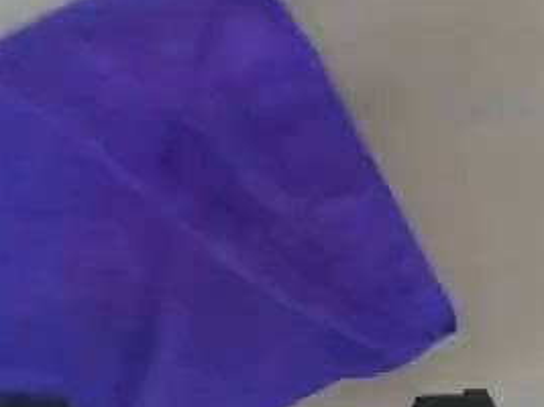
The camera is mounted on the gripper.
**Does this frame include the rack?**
No.

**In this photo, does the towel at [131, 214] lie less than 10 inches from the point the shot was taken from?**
No.

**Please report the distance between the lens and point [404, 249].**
18.5 inches.

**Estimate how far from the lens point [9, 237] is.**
17.5 inches.

